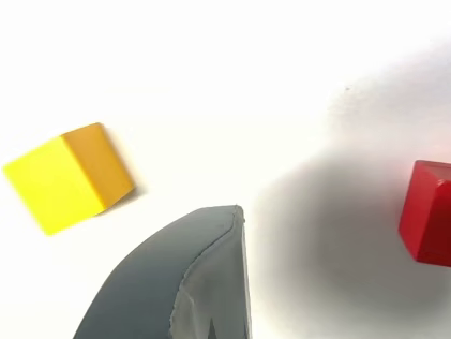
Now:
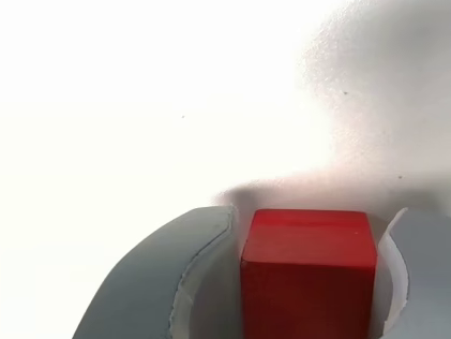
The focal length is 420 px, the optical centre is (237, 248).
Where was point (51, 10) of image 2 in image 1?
[265, 10]
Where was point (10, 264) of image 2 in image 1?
[178, 206]
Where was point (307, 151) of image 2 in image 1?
[434, 117]
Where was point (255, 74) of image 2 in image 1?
[405, 60]
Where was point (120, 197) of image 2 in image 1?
[285, 150]
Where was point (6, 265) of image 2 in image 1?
[175, 207]
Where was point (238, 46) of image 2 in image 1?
[396, 40]
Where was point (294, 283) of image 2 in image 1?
[445, 194]
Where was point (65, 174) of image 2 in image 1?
[245, 131]
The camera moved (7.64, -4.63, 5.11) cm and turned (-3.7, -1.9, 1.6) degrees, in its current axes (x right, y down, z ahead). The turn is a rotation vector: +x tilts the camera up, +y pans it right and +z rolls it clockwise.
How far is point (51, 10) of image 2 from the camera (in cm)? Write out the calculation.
Match in image 1: (265, 10)
Lens distortion: small
Corrected for the turn = (265, 10) rotated by (3.7, 1.9, -1.6) degrees = (273, -29)
Disparity in x = 273 - 51 = 222 px
Pixels from centre = 273 - 237 = 36 px
Depth = (focal length * move right - pixels from centre * move ahead) / disparity = (420 * 7.64 - 36 * 5.11) / 222 = (3208.8 - 183.96) / 222 = 3024.84 / 222 = 13.6 cm
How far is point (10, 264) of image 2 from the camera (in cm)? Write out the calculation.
Match in image 1: (178, 206)
Lens distortion: small
Corrected for the turn = (178, 206) rotated by (3.7, 1.9, -1.6) degrees = (190, 180)
Disparity in x = 190 - 10 = 180 px
Pixels from centre = 190 - 237 = -47 px
Depth = (focal length * move right - pixels from centre * move ahead) / disparity = (420 * 7.64 - (-47) * 5.11) / 180 = (3208.8 - (-240.17)) / 180 = 3448.97 / 180 = 19.2 cm
